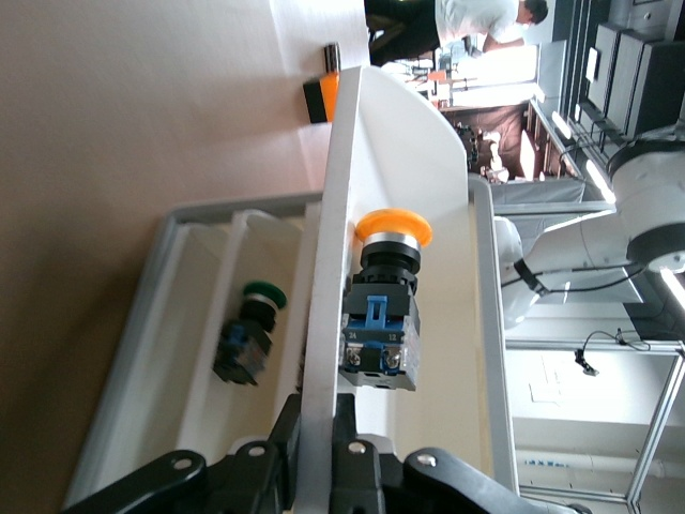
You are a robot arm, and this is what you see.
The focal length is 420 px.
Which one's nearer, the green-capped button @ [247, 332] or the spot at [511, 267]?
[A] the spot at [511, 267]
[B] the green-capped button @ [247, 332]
[B] the green-capped button @ [247, 332]
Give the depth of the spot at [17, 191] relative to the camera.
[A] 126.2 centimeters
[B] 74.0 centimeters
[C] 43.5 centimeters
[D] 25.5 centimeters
[D] 25.5 centimeters
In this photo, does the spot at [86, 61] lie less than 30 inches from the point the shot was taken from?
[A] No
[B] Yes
[B] Yes
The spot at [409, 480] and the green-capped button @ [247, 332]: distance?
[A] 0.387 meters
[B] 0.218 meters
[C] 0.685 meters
[B] 0.218 meters
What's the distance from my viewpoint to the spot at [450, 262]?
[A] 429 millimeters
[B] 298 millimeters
[B] 298 millimeters
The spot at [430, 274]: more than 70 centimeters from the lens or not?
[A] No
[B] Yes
[A] No
